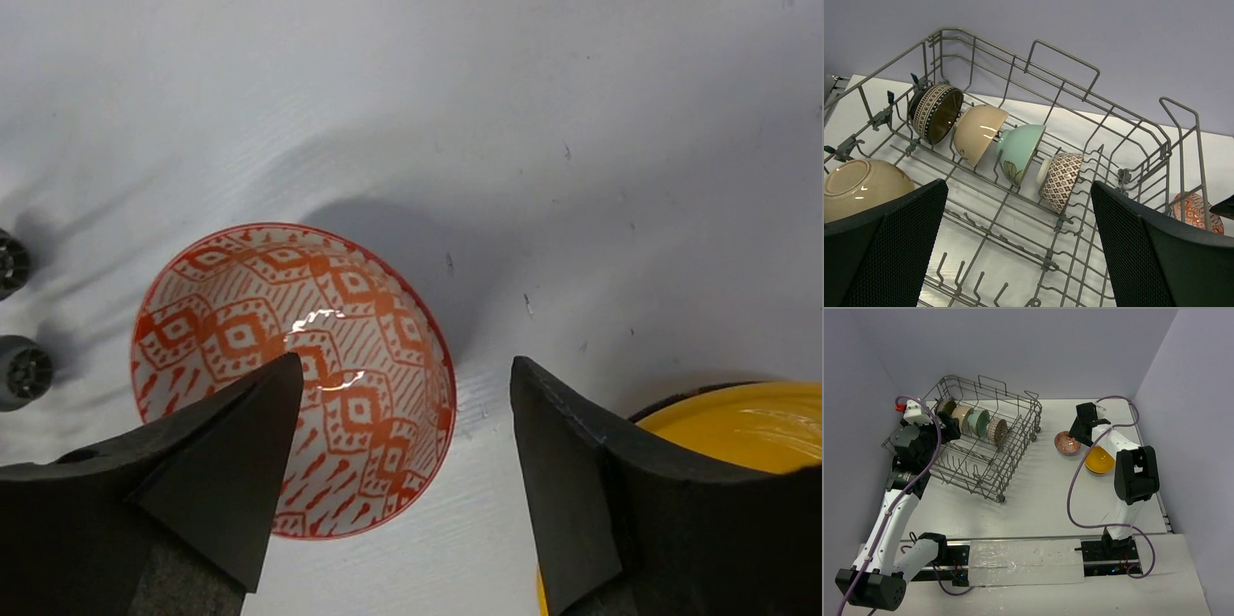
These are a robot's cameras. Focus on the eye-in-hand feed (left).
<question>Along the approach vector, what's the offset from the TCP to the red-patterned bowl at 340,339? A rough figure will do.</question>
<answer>4 centimeters</answer>
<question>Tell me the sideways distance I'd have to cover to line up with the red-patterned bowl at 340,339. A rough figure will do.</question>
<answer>3 centimeters left</answer>
